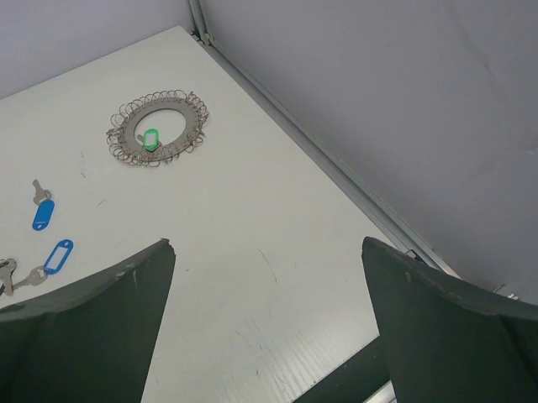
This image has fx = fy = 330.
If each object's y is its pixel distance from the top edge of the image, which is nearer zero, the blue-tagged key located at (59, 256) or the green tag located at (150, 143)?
The green tag

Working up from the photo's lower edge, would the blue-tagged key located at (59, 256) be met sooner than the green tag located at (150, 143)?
Yes

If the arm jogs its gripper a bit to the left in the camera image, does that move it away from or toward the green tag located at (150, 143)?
Toward

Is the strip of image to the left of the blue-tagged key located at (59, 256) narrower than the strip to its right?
Yes

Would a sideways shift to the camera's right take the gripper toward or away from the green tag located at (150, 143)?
Away from

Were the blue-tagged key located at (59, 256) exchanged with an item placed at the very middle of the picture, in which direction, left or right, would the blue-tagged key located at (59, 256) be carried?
Right

